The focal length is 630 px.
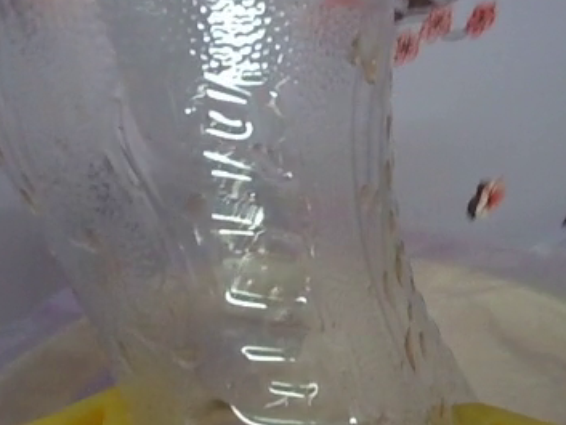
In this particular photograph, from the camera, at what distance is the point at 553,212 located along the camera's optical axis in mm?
570

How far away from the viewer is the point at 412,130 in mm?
410

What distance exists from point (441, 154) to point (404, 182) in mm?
32

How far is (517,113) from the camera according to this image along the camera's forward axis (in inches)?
17.52

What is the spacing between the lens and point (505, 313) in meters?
0.206

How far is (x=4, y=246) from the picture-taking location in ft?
1.085

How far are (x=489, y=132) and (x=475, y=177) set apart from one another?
4.3cm

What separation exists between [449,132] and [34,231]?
0.269 m

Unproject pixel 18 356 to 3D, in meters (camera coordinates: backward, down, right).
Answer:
(-0.192, 0.043, -0.079)

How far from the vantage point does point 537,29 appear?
397 mm

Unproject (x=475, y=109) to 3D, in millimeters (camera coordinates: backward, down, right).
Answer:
(-422, -70, 131)

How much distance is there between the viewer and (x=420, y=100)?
0.393 m

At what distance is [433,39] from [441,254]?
0.636 ft

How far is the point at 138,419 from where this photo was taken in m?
0.081

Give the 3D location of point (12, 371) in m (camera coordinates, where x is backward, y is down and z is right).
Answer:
(-0.187, 0.046, -0.079)

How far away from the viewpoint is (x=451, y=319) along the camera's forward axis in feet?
0.721
